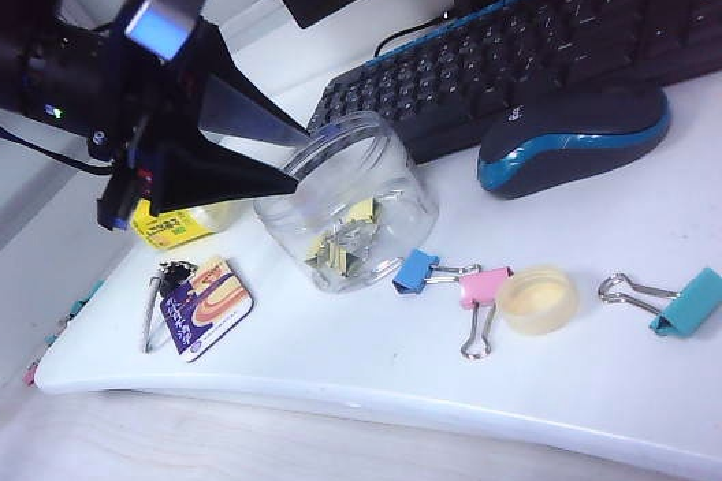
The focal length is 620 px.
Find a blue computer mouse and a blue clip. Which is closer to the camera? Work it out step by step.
Blue computer mouse: pixel (568, 137), depth ≈ 31.4 cm
Blue clip: pixel (692, 305), depth ≈ 22.6 cm
Compare the depths: 22.6 < 31.4
Closer to the camera: blue clip
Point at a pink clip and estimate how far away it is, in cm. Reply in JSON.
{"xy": [480, 287], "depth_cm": 30.7}
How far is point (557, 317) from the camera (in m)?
0.27
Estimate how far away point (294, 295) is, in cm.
43.1
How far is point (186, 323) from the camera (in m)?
0.49
